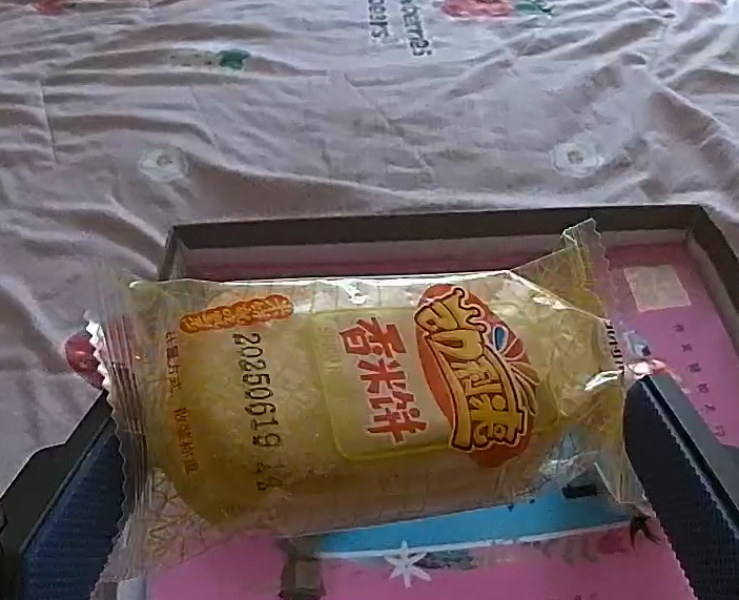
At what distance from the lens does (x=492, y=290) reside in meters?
0.125

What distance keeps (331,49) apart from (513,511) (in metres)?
0.397

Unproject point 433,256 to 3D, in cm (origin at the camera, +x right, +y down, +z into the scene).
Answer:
(3.5, -2.4, 35.8)

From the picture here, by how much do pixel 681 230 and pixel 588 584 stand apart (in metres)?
0.216

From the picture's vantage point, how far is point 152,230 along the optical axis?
1.234 feet

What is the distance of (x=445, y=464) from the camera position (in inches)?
4.06

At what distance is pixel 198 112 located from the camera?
0.451 metres

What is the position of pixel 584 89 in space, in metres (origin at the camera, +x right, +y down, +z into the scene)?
(0.165, -0.158, 0.458)

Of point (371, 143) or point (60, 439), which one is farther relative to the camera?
point (371, 143)

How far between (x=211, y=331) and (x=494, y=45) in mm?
484

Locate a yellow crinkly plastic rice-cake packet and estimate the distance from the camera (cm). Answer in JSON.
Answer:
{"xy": [366, 409], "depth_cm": 10.1}

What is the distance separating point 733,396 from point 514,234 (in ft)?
0.489

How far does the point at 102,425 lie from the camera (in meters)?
0.098

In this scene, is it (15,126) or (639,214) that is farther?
(15,126)

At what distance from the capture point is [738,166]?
0.391 m

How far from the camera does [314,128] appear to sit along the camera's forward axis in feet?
1.421

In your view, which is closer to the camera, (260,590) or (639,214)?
(260,590)

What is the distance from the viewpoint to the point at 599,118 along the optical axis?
43.7 cm
